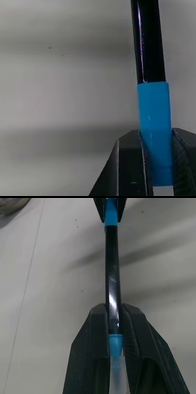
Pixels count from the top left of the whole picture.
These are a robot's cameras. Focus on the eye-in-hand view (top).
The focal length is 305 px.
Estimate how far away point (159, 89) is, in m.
0.095
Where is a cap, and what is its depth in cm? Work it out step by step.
Position in the image: (153, 117)
Opposite edges: (153, 82), (160, 186)
Size in the image = √((160 − 153)² + (186 − 82)²) = 104 px
True size ≈ 3.2 cm
Distance = focal length × true size ÷ size in the image = 305 × 3.2 ÷ 104 = 9.4 cm
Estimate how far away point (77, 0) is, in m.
0.157
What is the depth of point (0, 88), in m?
0.140
